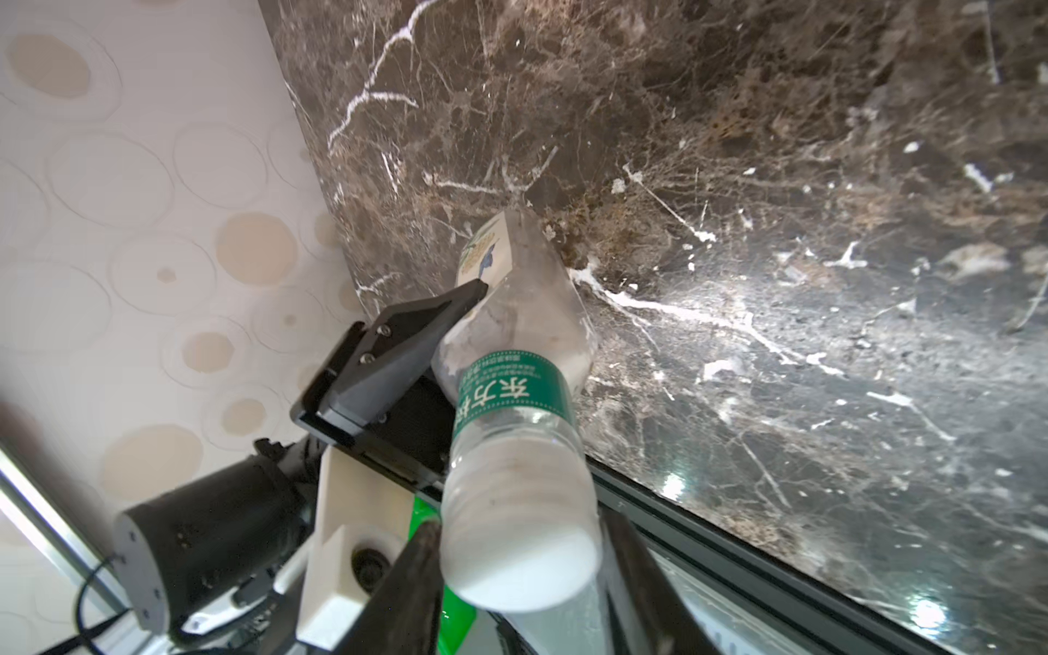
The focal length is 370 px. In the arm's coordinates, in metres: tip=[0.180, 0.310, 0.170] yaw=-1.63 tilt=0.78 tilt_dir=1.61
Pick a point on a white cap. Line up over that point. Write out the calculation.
White cap: pixel (524, 568)
Going straight down, the gripper lands at: (525, 535)
Offset right in the image ≈ 0.007 m
Offset up in the image ≈ 0.004 m
Image right, in the arm's axes = (cos(yaw), sin(yaw)) = (cos(-1.63), sin(-1.63)) = (-0.059, -0.998)
Image up, in the arm's axes = (-sin(yaw), cos(yaw)) = (0.998, -0.059)
Move = offset right × image right + offset up × image up = 0.007 × (-0.059, -0.998) + 0.004 × (0.998, -0.059) = (0.004, -0.007) m
Target = tip + move = (0.180, 0.310) + (0.004, -0.007) = (0.184, 0.303) m
Distance to move = √(0.004² + (-0.007)²) = 0.008 m
Lined up before the move (within 0.02 m)? 0.008 < 0.02, so yes
